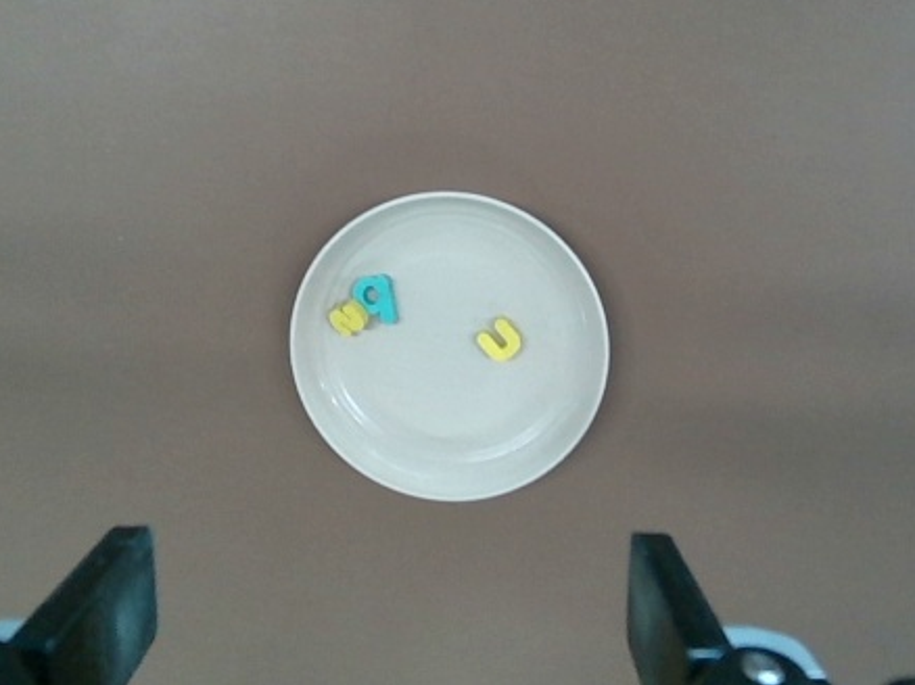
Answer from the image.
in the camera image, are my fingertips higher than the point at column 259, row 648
yes
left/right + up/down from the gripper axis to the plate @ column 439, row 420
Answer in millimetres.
6 right / 90 down
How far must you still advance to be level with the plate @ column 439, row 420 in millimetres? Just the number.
359
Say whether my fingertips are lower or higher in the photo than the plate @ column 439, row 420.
lower
